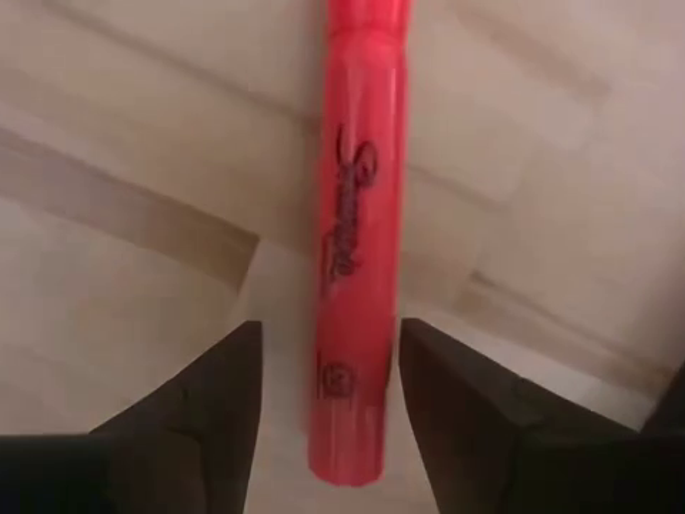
Operator: What translation, sideways and vertical only, points the jaws at the red marker at (366, 69)? Reply in plain English.
Robot: 4 mm to the right and 59 mm up in the gripper's frame.
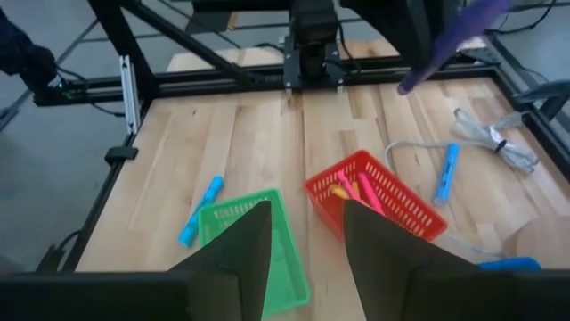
Operator: What translation, sideways and vertical only, points the jaws at the green basket at (288, 293)? Reply in plain English.
Robot: 3 mm to the left and 225 mm down in the gripper's frame.
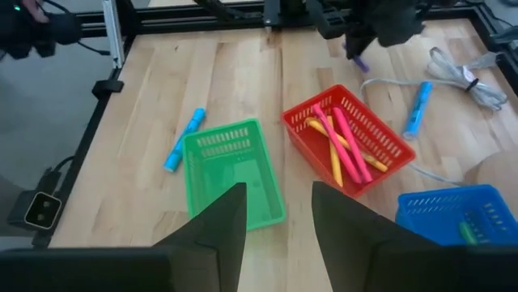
Operator: What translation, sideways and vertical only, points the jaws at the blue basket at (434, 210)? Reply in plain English.
Robot: 218 mm to the right and 137 mm down in the gripper's frame.
